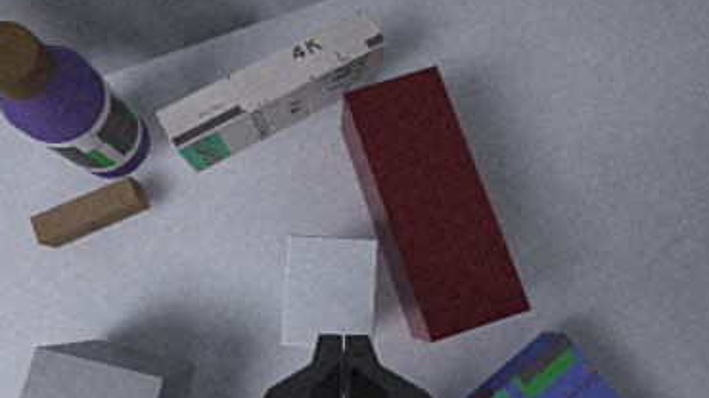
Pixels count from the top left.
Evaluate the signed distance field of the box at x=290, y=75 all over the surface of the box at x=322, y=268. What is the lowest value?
around 8 centimeters
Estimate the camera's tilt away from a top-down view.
around 14°
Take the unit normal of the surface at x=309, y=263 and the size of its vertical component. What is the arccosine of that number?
around 0°
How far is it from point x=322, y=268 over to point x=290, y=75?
around 13 centimeters
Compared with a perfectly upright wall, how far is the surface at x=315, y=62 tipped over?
around 90°
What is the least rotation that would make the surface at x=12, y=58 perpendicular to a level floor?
around 90°
